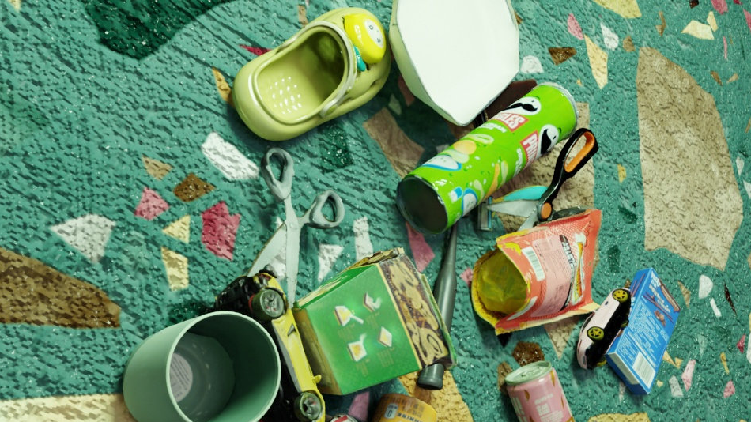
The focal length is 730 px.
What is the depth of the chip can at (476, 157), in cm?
78.5
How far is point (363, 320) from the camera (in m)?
0.584
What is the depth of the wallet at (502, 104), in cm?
87.9
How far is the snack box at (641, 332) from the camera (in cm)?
97.5
